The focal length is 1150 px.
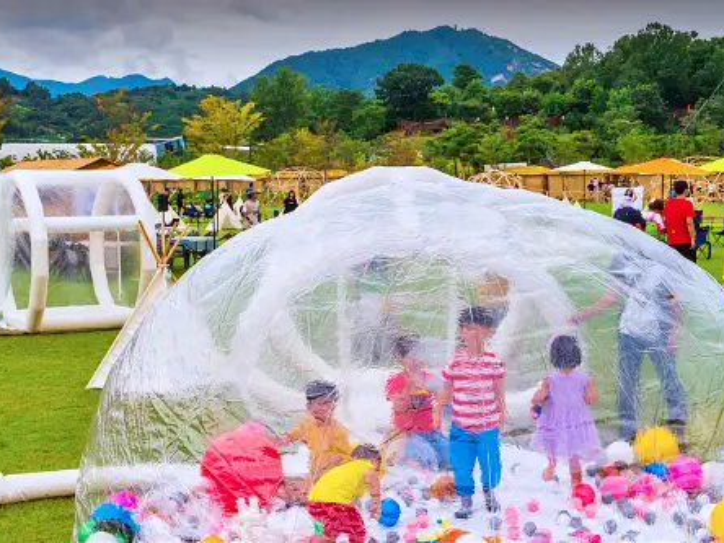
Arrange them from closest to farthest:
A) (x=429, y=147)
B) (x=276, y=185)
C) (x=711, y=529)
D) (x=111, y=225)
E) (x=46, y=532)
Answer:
(x=711, y=529) → (x=46, y=532) → (x=111, y=225) → (x=276, y=185) → (x=429, y=147)

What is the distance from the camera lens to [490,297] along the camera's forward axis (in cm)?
560

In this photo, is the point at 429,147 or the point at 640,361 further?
the point at 429,147

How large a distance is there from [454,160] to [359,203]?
6093cm

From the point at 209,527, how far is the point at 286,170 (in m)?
57.5

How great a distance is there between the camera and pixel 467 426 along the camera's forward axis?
18.2 ft

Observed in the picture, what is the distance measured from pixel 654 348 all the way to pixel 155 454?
2570 mm

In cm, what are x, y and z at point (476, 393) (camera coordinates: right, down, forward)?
(56, 59, 559)

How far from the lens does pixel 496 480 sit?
18.1 ft

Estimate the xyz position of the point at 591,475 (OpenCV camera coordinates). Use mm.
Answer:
(1142, 1016, 5720)

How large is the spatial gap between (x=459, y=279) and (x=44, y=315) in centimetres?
1013

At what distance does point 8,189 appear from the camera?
48.2 feet

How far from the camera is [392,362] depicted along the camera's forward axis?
5651 millimetres

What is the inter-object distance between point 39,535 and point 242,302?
1.87 m

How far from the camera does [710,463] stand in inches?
223

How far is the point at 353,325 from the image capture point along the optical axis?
576cm

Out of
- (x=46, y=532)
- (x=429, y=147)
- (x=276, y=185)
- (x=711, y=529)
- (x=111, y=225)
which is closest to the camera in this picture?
(x=711, y=529)

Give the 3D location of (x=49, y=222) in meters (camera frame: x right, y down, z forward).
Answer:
(-3.82, -0.60, 14.14)

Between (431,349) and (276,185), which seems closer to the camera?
(431,349)

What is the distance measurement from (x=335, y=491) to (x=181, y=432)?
87 cm

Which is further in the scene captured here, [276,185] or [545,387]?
[276,185]

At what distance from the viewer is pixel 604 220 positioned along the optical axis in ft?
20.5

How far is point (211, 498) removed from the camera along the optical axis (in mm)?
5600
